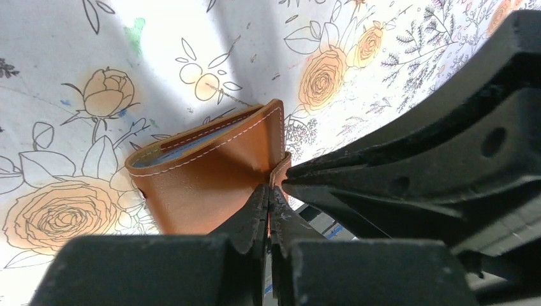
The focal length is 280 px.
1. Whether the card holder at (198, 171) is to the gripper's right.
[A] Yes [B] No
[B]
